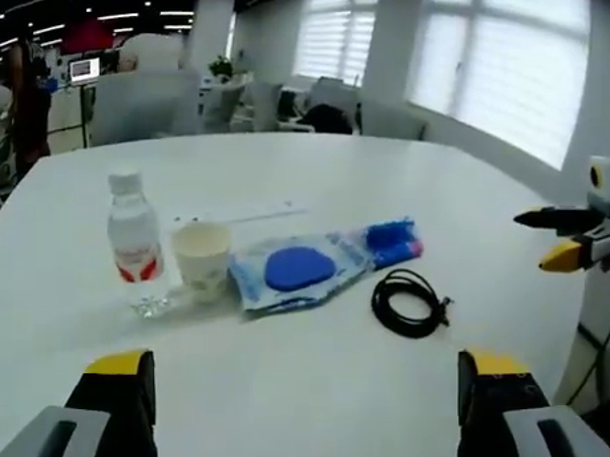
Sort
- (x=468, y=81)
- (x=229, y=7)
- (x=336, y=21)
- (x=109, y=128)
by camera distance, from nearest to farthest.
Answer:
1. (x=109, y=128)
2. (x=468, y=81)
3. (x=336, y=21)
4. (x=229, y=7)

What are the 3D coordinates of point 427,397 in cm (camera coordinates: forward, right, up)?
(26.0, 13.7, -19.6)

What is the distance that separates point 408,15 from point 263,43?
4.05 meters

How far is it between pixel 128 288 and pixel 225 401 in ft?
0.53

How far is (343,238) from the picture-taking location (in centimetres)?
48.9

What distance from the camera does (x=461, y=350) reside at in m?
0.32

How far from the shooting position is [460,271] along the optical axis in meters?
0.47

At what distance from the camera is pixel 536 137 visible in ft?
5.23

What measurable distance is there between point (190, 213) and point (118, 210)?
29.2 centimetres

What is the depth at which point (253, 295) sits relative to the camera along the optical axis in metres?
0.35

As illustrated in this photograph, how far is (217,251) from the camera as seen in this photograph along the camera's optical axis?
0.31 m

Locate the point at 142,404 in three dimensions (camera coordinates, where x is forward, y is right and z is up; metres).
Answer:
(0.065, -0.052, -0.056)

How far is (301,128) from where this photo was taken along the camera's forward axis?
2.15 meters

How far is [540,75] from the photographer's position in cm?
140.0

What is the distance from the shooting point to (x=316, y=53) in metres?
3.90

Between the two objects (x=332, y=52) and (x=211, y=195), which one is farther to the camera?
(x=332, y=52)

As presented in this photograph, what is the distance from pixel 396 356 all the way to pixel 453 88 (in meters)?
2.73

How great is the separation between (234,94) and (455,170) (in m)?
1.45

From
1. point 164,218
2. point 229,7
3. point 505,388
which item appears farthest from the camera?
point 229,7

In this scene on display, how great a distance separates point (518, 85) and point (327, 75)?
2842 mm

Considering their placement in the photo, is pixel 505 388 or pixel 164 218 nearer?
pixel 505 388

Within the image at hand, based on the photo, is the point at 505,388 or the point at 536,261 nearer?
the point at 505,388

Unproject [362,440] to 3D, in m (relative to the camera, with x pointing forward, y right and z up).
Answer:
(0.217, 0.053, -0.210)
